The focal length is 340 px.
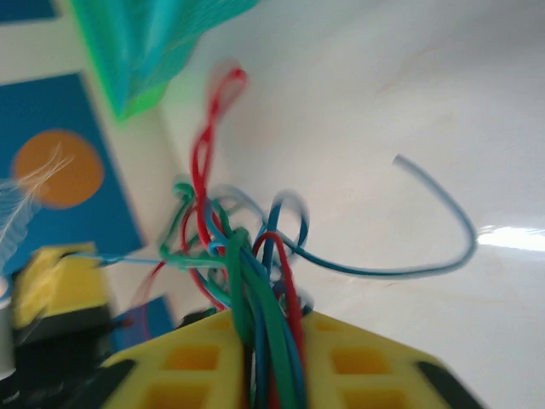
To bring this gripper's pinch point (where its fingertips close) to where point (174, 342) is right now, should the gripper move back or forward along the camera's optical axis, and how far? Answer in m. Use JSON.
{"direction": "back", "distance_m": 0.022}

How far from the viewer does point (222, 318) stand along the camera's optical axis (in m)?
0.082

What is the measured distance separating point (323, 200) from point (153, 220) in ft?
1.954

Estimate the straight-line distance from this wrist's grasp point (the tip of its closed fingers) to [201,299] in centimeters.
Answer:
80.1

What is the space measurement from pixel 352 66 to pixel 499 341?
177 mm

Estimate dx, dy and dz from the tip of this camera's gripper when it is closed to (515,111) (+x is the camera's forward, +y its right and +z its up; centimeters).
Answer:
(4.2, 9.9, 7.2)

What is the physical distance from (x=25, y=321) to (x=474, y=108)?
0.287 m

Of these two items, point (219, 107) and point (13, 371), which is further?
point (219, 107)

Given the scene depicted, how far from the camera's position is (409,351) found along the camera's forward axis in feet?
0.223

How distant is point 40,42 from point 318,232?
0.731 meters

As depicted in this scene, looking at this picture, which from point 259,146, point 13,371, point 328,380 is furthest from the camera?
point 259,146

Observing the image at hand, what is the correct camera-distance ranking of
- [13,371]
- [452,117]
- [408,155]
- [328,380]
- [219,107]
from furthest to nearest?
[219,107], [13,371], [408,155], [452,117], [328,380]

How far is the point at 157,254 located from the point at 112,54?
45.8 centimetres

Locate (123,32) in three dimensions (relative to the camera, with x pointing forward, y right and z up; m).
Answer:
(0.262, -0.116, 0.136)

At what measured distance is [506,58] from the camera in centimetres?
13.3

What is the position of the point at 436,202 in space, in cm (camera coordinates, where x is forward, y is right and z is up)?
(18.5, 9.2, 0.1)

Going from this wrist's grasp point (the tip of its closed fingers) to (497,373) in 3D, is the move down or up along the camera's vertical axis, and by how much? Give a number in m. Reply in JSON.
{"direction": "down", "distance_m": 0.062}

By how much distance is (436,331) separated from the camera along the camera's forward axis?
0.219 metres

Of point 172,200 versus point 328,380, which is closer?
point 328,380

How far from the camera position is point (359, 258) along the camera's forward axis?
10.51 inches

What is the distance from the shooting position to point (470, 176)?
163 mm

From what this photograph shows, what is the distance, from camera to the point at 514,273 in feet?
0.523

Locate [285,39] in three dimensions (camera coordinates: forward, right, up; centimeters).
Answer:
(25.4, 1.1, 12.6)

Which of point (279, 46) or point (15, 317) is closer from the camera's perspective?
point (15, 317)

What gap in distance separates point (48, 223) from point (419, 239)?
29.30 inches

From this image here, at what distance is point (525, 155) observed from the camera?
0.138m

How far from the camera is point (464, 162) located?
0.534ft
